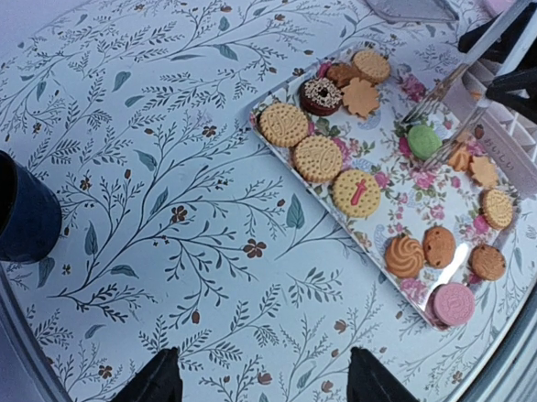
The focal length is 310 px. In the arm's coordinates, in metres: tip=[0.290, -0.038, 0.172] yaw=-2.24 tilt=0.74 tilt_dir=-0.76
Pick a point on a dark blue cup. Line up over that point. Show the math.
Dark blue cup: at (16, 210)
Spot straight below the gripper: (249, 324)
Gap right in the image ≈ -0.182 m
Gap up in the image ≈ 0.075 m
Image right, in the arm's axes = (cos(yaw), sin(yaw)) = (cos(-2.24), sin(-2.24)) = (-0.620, -0.784)
Image up, in the arm's axes = (-sin(yaw), cos(yaw)) = (0.784, -0.620)
Move = gap right · image right + gap up · image up = -0.182 · (-0.620, -0.784) + 0.075 · (0.784, -0.620) = (0.172, 0.096) m
New position = tip + move = (0.290, -0.038) + (0.172, 0.096) = (0.462, 0.058) m
Length of the move = √(0.172² + 0.096²) = 0.197 m
Lined up already (within 0.02 m)? 0.197 ≥ 0.02, so no
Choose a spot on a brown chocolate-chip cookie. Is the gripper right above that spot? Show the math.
Brown chocolate-chip cookie: at (440, 242)
Spot straight below the gripper: (249, 324)
Gap right in the image ≈ 0.191 m
Gap up in the image ≈ 0.070 m
Image right, in the arm's axes = (cos(yaw), sin(yaw)) = (cos(-2.24), sin(-2.24)) = (-0.620, -0.784)
Image up, in the arm's axes = (-sin(yaw), cos(yaw)) = (0.784, -0.620)
Move = gap right · image right + gap up · image up = 0.191 · (-0.620, -0.784) + 0.070 · (0.784, -0.620) = (-0.064, -0.193) m
New position = tip + move = (0.290, -0.038) + (-0.064, -0.193) = (0.226, -0.231) m
Length of the move = √((-0.064)² + (-0.193)²) = 0.203 m
Lined up (within 0.02 m)? 0.203 ≥ 0.02, so no
